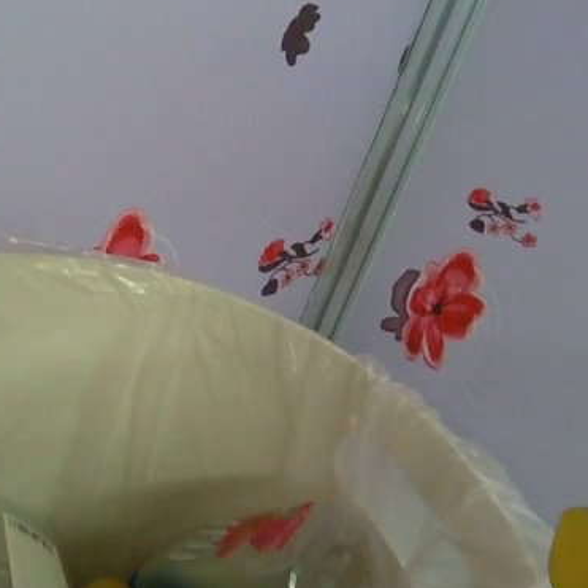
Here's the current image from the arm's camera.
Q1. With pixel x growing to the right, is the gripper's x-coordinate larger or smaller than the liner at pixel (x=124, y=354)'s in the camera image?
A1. larger

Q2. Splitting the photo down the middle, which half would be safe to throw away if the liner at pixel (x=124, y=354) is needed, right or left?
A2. right

